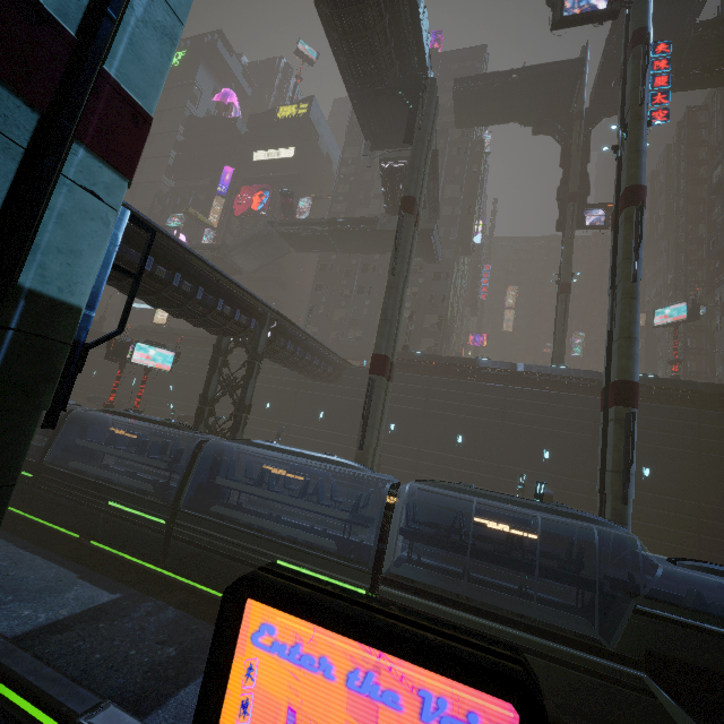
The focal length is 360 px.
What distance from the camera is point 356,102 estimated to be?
85.6 ft

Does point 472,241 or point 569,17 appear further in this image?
point 472,241

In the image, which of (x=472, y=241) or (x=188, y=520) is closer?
(x=188, y=520)

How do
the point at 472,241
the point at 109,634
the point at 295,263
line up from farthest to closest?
the point at 295,263, the point at 472,241, the point at 109,634

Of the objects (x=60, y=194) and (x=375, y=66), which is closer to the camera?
(x=60, y=194)

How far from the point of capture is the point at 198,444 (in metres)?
15.1

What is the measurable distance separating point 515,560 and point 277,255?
139 ft

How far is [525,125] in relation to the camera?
3853 centimetres

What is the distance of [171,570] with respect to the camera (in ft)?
49.4

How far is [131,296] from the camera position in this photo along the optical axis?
5902mm

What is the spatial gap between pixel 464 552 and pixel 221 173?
233ft

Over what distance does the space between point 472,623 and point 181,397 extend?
35712 mm

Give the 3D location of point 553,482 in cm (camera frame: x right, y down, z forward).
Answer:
(1358, 853, 2564)

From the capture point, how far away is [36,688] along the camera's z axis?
25.5 ft

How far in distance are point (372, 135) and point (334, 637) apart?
1258 inches

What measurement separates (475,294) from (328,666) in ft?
187

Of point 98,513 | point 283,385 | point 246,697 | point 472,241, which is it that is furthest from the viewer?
point 472,241

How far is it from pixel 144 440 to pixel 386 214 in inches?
1109

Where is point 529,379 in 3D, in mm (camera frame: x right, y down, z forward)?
(13081, 1365, 28188)

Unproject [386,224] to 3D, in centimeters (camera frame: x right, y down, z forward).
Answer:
(237, -1340, 3528)

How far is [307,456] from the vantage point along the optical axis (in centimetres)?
1409

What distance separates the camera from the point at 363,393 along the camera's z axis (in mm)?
31672

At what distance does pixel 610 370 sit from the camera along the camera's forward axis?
51.2ft
